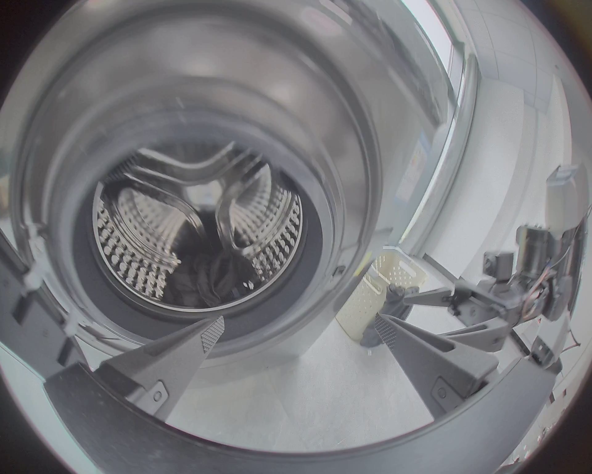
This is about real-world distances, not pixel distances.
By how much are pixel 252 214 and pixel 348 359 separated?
2.226 feet

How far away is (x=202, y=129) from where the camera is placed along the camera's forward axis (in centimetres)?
7.7

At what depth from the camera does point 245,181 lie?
1.275 feet

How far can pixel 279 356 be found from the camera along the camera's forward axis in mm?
388

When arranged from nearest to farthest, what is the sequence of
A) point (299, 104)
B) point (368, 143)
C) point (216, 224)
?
1. point (299, 104)
2. point (368, 143)
3. point (216, 224)

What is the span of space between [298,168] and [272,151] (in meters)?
0.03

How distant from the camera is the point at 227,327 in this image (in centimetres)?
25.6

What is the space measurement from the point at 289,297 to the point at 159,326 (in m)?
0.22

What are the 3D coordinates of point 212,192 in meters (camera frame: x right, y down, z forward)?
(-0.200, -0.108, 0.350)

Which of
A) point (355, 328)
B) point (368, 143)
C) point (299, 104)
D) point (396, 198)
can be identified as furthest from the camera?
point (355, 328)

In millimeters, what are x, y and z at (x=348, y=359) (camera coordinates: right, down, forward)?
(219, 508, 544)

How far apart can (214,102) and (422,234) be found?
2.24 metres

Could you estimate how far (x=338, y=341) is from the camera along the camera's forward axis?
615 mm

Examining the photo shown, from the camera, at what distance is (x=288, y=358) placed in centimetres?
45.4

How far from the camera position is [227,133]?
85mm

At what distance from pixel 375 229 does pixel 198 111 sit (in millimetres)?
253

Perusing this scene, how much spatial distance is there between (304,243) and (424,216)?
6.463ft

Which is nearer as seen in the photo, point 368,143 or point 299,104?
point 299,104

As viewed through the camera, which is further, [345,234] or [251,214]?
[251,214]

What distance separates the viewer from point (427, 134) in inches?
6.65

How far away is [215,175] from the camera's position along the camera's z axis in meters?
0.33

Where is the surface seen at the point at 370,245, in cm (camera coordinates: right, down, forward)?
(12.5, 1.5, 25.5)

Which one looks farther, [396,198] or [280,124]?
[396,198]
